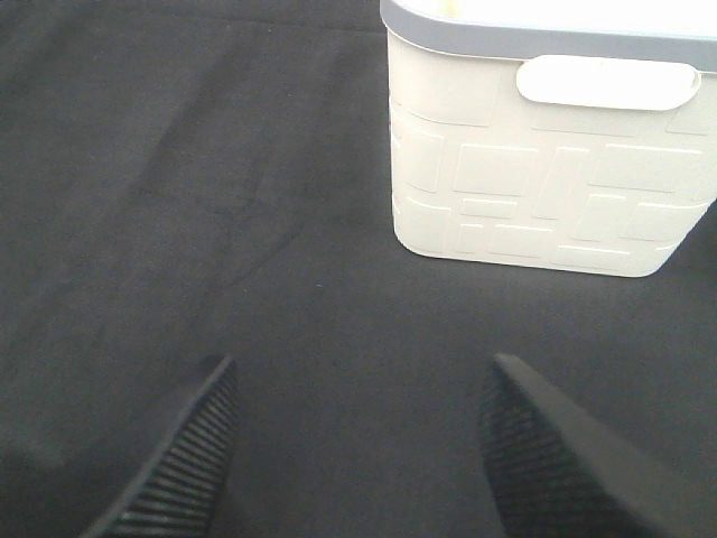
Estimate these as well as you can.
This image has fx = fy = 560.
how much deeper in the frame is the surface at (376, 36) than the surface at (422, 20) ~376 millimetres.
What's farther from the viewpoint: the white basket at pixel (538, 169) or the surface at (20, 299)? The surface at (20, 299).
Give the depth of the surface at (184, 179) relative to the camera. ~510 millimetres.
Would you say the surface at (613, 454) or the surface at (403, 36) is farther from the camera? The surface at (403, 36).
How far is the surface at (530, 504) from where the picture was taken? ~89 millimetres.
